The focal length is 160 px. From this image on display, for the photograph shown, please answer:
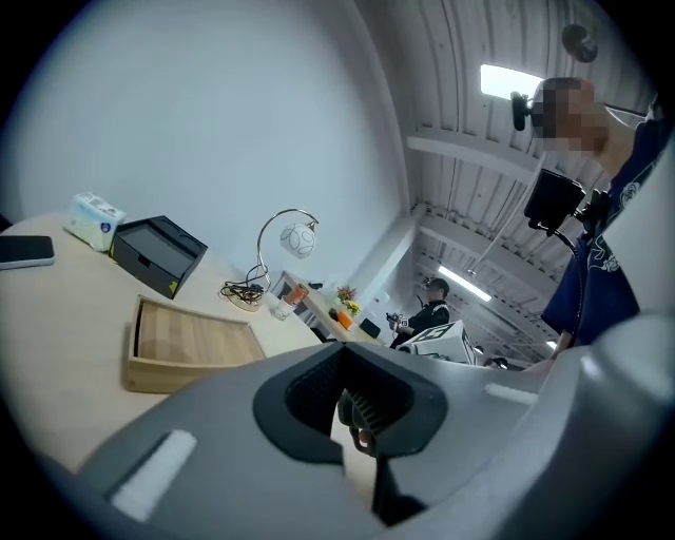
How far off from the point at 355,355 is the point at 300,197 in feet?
4.602

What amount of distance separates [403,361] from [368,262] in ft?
9.292

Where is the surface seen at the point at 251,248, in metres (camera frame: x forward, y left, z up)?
(1.175, 0.699, 0.164)

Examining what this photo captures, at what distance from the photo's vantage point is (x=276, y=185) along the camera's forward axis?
1.074 m

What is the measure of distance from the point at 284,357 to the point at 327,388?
34mm

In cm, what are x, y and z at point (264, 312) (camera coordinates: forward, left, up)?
(56.9, 28.8, -17.0)

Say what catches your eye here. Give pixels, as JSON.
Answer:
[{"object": "box", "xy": [191, 349]}]

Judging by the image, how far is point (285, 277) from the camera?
153.1 cm

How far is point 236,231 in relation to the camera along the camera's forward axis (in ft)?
3.364

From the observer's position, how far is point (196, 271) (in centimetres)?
44.2

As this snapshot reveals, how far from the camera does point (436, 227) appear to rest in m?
2.945

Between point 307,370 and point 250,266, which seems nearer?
point 307,370

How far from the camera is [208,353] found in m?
0.246

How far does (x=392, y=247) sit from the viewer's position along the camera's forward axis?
110.64 inches

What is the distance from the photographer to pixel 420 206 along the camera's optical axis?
2.968m

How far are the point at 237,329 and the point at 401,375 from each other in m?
0.451

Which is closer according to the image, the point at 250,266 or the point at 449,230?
the point at 250,266

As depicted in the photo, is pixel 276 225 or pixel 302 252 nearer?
pixel 302 252
